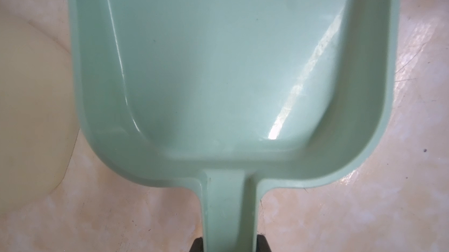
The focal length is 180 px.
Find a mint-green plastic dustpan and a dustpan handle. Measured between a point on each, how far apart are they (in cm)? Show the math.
Mint-green plastic dustpan: pixel (233, 92), depth ≈ 10.0 cm
Dustpan handle: pixel (226, 233), depth ≈ 7.6 cm
Offset across the image ≈ 6.3 cm
Depth offset = 10.0 - 7.6 = 2.4 cm
Total distance = √(offset across the image² + depth offset²) = √(6.3² + 2.4²) = 6.7 cm
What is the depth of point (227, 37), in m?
0.096
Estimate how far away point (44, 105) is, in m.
0.160
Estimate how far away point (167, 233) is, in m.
0.202
